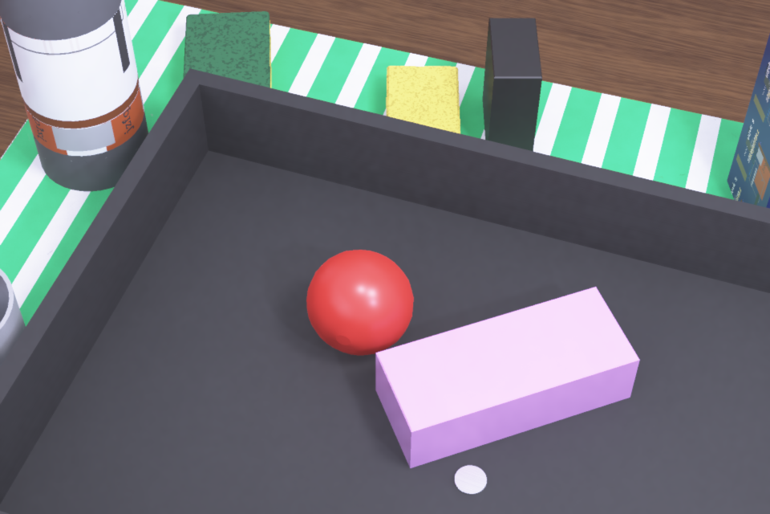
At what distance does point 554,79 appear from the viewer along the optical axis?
2238mm

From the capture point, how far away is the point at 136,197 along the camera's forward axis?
37.97 inches

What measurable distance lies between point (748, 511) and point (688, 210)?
0.701 ft

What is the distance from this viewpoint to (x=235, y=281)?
3.265 feet

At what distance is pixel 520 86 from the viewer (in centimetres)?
101.8

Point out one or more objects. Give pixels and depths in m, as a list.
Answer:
- box (512, 82): 1.015 m

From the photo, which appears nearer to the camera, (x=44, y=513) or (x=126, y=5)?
(x=44, y=513)

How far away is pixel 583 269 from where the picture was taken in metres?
1.003

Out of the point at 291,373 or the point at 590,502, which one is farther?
the point at 291,373

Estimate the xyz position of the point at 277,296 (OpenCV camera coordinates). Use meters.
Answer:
(-0.079, 0.029, 0.986)

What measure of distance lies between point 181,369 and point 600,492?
0.300 meters

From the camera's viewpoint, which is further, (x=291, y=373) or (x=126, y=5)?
(x=126, y=5)

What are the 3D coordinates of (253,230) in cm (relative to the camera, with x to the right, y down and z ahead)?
(-10.0, -2.0, 102.7)

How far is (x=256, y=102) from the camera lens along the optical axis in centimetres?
101.9

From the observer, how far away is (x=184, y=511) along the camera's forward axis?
87.3cm

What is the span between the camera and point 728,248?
0.969m

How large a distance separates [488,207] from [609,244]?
0.095 meters

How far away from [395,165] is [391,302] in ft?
0.497
